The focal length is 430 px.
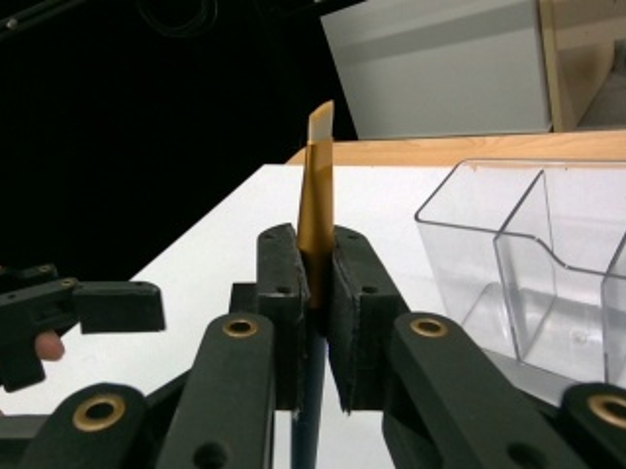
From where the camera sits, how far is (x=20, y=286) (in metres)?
0.188

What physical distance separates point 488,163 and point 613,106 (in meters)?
1.611

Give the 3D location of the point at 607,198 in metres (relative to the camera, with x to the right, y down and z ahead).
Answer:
(0.144, -0.018, 0.224)

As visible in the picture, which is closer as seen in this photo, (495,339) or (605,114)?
(495,339)

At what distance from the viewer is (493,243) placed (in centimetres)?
20.6

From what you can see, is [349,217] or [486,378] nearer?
[486,378]

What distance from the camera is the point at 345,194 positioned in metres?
0.492

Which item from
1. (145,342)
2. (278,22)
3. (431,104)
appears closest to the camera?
(145,342)

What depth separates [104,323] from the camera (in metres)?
0.186

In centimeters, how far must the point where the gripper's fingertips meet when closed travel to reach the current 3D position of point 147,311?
10.8

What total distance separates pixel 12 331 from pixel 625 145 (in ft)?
1.596

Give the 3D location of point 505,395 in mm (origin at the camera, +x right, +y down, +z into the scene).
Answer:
(25, 21, 58)

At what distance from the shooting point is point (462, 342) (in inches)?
2.72

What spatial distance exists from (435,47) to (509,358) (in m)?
1.386

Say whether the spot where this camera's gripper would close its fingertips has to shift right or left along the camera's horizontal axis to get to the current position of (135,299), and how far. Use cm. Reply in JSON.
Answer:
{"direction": "left", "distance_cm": 7.7}

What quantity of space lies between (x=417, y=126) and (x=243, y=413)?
5.610 ft

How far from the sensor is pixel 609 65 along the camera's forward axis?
1700 millimetres

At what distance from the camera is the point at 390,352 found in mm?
74

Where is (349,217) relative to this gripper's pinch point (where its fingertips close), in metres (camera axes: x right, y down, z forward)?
(0.039, -0.024, 0.336)

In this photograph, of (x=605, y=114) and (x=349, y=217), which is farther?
(x=605, y=114)

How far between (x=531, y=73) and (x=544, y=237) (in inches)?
51.32

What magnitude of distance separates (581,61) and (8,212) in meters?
1.783

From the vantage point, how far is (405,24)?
1.432m

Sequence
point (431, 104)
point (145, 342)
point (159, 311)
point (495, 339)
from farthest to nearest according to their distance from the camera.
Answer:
point (431, 104)
point (145, 342)
point (495, 339)
point (159, 311)

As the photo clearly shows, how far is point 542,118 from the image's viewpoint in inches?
55.40

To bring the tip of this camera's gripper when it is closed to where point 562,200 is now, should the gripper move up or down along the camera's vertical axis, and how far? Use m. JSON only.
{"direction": "up", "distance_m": 0.025}

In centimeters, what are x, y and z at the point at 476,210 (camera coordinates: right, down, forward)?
(9.7, -1.5, 26.5)
